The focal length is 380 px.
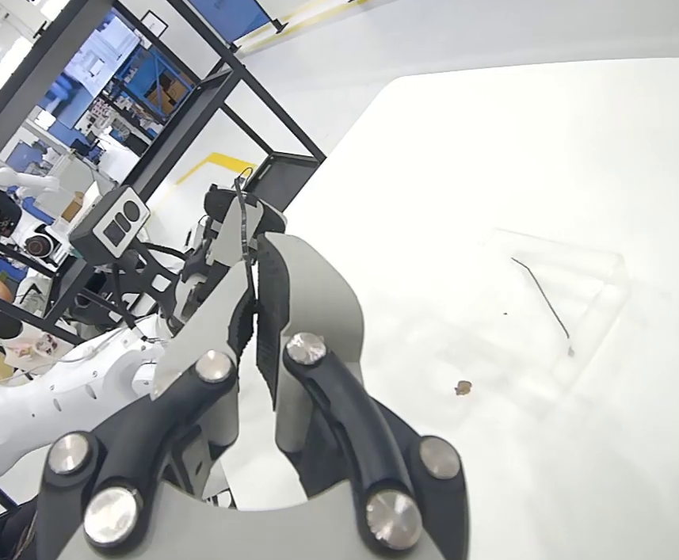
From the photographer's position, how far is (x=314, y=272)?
0.10 metres

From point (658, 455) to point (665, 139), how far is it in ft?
0.80

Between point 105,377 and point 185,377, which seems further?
point 105,377

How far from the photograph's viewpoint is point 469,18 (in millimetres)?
1891

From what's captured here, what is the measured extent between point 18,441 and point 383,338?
41.5 centimetres

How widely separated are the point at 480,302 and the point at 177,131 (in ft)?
2.97

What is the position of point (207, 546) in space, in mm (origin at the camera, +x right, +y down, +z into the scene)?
(-20, 40, 58)

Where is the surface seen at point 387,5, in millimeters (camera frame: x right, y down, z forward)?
(356, -1925, 2635)

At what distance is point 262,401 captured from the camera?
0.46 m

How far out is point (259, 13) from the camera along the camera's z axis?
391.6 centimetres

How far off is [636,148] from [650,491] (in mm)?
258

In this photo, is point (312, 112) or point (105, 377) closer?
point (105, 377)

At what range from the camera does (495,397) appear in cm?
32.0

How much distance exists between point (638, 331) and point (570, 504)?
0.12 meters

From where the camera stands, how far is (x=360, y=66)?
7.780 feet

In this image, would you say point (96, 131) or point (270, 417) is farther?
point (96, 131)

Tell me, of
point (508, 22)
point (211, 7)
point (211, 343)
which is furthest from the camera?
point (211, 7)

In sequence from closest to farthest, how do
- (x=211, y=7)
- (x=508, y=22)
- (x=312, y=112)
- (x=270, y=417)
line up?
(x=270, y=417) → (x=508, y=22) → (x=312, y=112) → (x=211, y=7)

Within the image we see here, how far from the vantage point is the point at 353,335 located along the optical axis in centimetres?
9.6

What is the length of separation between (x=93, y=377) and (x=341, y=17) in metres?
3.60

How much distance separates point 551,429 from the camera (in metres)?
0.29

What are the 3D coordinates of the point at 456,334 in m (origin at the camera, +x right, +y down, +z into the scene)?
(0.098, 0.050, 0.362)

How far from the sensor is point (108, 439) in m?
0.07
